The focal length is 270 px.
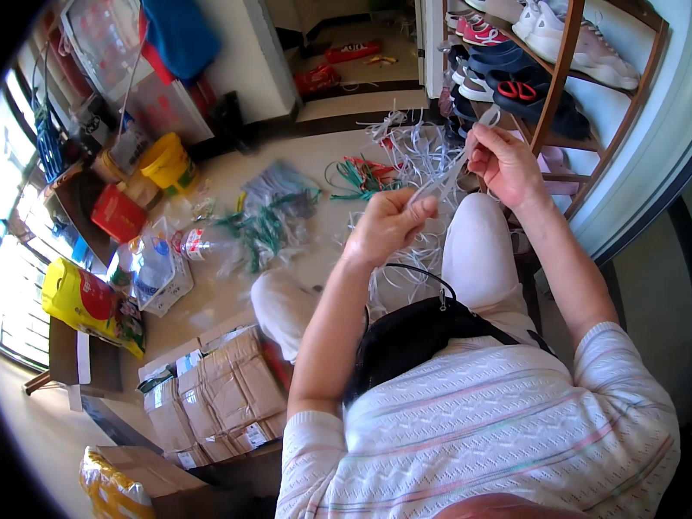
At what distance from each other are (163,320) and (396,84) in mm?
1942

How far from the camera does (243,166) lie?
1.39 m

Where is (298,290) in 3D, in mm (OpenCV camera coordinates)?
(-100, 65, 556)

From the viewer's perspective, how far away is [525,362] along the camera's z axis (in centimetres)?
20.3

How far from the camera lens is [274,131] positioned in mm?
1436

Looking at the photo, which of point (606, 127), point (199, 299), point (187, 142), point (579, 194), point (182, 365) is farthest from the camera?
point (187, 142)

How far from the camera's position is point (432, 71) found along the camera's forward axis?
3.529 feet

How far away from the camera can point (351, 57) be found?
163.0 centimetres

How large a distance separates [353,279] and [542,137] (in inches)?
16.78

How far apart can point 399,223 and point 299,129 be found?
134.9cm

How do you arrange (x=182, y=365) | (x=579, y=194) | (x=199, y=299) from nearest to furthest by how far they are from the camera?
1. (x=579, y=194)
2. (x=182, y=365)
3. (x=199, y=299)

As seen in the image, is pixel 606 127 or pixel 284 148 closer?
pixel 606 127

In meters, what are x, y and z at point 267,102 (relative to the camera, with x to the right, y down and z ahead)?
(-0.455, -0.846, 1.233)

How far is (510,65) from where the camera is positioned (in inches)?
17.81

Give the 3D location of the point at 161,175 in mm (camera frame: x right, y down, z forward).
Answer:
(-1048, -447, 1177)

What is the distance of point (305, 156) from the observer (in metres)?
1.33

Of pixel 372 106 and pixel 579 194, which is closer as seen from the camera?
pixel 579 194

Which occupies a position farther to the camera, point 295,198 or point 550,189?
point 295,198

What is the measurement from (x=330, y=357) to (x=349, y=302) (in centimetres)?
7.3

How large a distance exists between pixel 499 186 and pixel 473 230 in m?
0.27

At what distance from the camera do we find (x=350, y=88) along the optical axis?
4.954 feet

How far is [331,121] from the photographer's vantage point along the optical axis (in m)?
1.34

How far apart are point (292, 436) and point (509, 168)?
1.257 ft
